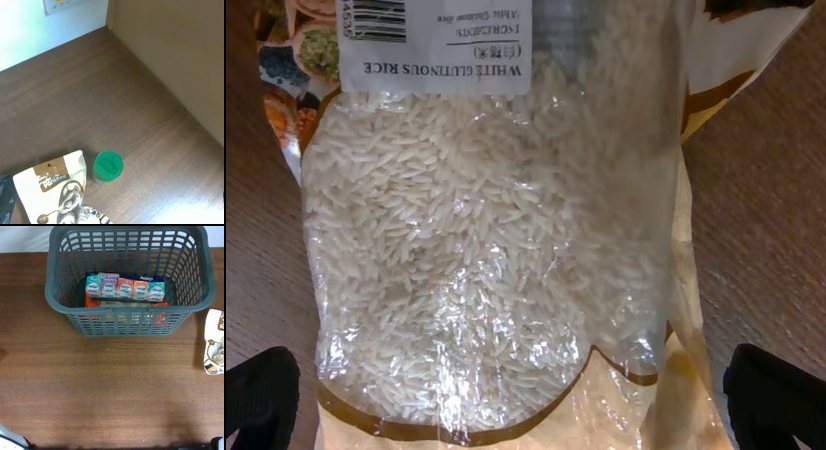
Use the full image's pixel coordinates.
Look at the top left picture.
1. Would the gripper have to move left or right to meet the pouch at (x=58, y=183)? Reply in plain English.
To line up with the pouch at (x=58, y=183), the gripper must shift left.
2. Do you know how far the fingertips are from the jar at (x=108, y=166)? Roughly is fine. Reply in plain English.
The jar at (x=108, y=166) sits 37 centimeters from the gripper's fingertips.
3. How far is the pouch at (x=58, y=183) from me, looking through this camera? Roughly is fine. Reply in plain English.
The estimated depth of the pouch at (x=58, y=183) from the camera is 46 centimeters.
